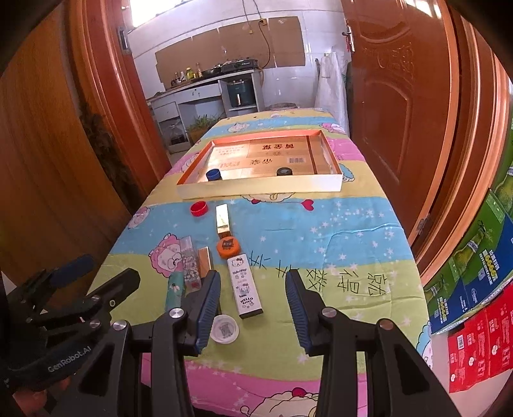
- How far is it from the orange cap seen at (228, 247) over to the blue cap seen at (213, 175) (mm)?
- The straight-line distance between the orange cap seen at (228, 247) and the blue cap seen at (213, 175) is 204 millimetres.
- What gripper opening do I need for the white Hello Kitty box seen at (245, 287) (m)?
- From the image, the width of the white Hello Kitty box seen at (245, 287) is estimated at 0.025 metres.
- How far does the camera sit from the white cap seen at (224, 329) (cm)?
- From the viewpoint of this photo, the white cap seen at (224, 329) is 18.0 centimetres away.
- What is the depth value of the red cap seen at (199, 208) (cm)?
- The red cap seen at (199, 208) appears at a camera distance of 33.6 centimetres.
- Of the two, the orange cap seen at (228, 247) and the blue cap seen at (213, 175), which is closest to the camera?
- From the camera's viewpoint, the closer of the orange cap seen at (228, 247) and the blue cap seen at (213, 175) is the orange cap.
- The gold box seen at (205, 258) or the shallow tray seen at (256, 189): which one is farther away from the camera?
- Comparing the gold box seen at (205, 258) with the shallow tray seen at (256, 189), the object at greater depth is the shallow tray.
